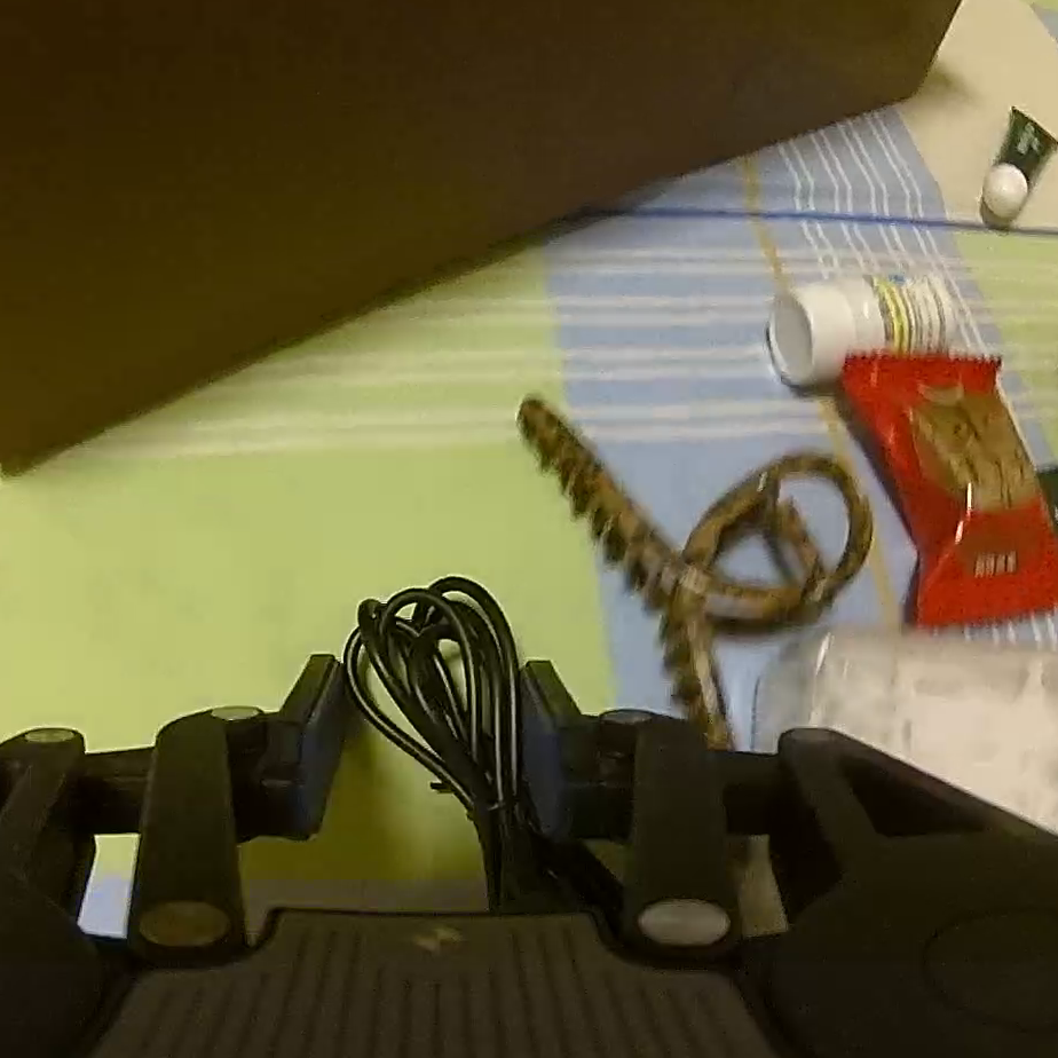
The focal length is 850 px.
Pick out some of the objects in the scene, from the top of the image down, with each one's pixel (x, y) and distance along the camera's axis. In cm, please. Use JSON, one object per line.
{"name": "small green tube", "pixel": [1026, 147], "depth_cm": 24.4}
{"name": "white pill bottle", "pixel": [813, 329], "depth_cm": 18.9}
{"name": "brown hair clip", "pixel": [693, 600], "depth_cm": 15.4}

